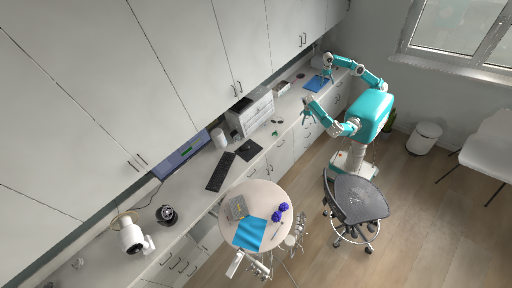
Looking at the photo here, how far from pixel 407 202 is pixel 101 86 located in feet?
9.356

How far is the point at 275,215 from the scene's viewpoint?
1.526m

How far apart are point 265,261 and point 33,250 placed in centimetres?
175.9

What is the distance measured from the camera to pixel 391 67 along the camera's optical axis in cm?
247.2

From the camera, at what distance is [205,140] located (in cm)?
186.4

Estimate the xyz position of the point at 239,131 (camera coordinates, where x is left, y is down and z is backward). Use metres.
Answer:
(0.164, -0.124, -2.118)

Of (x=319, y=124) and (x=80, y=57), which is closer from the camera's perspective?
(x=80, y=57)

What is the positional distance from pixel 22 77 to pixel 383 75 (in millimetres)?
3080

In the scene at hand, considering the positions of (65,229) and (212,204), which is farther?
(212,204)

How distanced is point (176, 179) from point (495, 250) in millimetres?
2963

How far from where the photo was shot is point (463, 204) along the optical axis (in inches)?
86.83

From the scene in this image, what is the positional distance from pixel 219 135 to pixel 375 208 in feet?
4.886

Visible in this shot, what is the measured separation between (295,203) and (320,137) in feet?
3.534

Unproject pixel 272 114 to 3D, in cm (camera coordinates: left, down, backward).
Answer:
(-17.9, -31.9, -230.3)

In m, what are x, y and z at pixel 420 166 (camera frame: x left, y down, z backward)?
(-1.965, 0.269, -2.543)

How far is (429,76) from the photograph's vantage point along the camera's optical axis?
2269 millimetres

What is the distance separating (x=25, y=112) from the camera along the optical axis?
0.856 m

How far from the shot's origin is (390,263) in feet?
6.514

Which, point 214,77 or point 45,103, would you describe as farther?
point 214,77

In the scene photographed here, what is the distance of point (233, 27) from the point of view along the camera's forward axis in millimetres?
1388

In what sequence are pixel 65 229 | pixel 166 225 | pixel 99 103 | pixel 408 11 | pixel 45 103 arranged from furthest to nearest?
pixel 408 11 > pixel 166 225 > pixel 65 229 > pixel 99 103 > pixel 45 103

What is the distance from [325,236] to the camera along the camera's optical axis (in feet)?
7.286

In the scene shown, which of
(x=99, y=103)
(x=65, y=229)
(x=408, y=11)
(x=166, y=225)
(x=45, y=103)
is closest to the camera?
(x=45, y=103)
